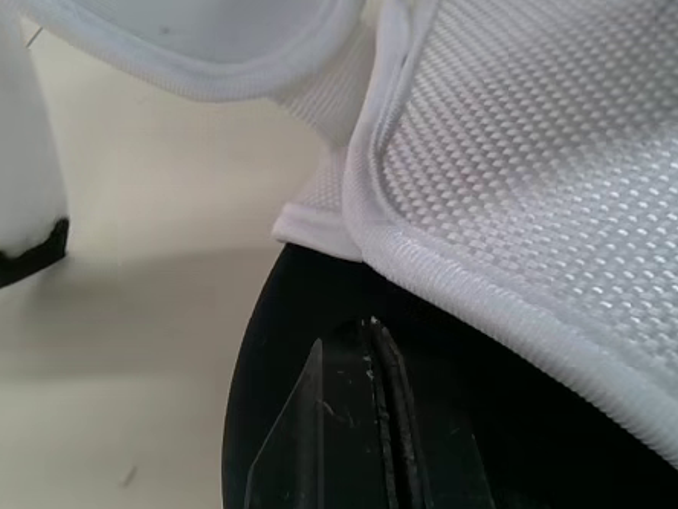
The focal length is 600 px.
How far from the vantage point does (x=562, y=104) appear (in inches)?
3.31

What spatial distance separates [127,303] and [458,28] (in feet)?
0.339

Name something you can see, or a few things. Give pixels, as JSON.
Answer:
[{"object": "black sole", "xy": [281, 309]}]

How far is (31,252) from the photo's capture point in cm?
16.6

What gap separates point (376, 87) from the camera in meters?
0.098

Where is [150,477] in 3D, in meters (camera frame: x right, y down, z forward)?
(-0.038, 0.044, 0.116)

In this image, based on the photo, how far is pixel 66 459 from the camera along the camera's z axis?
124mm

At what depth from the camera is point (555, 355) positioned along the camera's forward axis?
0.067 metres

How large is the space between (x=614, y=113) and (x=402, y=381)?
46 mm

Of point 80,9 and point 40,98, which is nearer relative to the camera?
point 80,9

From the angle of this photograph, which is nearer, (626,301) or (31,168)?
(626,301)

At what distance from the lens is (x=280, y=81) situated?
103mm

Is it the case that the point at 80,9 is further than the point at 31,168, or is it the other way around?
the point at 31,168

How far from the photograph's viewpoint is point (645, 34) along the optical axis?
8.6cm

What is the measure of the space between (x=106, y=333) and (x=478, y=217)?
0.104 m

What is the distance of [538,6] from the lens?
9.2cm

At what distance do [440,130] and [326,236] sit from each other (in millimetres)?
28

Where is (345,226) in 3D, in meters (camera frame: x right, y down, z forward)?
(0.001, -0.004, 0.096)
